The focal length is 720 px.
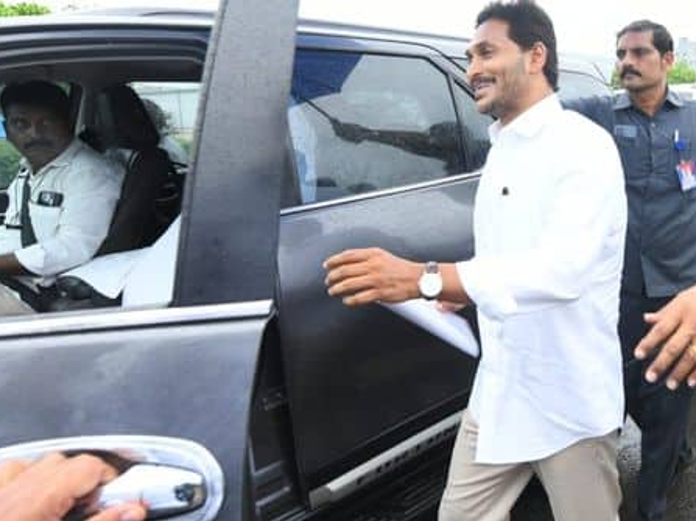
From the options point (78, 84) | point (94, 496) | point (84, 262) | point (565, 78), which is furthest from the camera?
point (565, 78)

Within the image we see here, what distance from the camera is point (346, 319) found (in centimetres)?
177

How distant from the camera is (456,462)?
70.7 inches

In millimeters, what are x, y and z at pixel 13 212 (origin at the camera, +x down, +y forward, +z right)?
(-170, 2594, -1154)

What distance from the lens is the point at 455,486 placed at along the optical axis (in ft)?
5.78

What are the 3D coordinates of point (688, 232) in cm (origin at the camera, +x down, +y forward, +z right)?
(-11, 263, 129)

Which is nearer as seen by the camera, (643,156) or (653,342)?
(653,342)

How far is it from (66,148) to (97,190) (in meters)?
0.23

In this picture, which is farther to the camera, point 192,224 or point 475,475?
point 475,475

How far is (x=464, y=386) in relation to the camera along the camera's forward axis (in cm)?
218

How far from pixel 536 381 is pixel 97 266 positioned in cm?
137

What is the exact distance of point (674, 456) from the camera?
2.48 m

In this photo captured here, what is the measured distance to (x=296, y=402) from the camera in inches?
65.0

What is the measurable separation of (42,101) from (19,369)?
162 centimetres

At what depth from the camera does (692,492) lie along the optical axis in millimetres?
2887

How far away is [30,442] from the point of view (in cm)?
110

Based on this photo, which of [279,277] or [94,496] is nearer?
[94,496]

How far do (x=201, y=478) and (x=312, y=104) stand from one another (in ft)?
3.77

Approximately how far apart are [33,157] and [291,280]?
52.5 inches

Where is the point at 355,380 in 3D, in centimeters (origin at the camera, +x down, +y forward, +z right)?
(29, 180, 2)

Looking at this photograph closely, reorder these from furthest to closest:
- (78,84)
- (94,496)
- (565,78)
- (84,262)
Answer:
1. (565,78)
2. (78,84)
3. (84,262)
4. (94,496)

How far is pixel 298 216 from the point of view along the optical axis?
1.78 metres

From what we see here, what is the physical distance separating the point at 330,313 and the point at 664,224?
1.54 metres
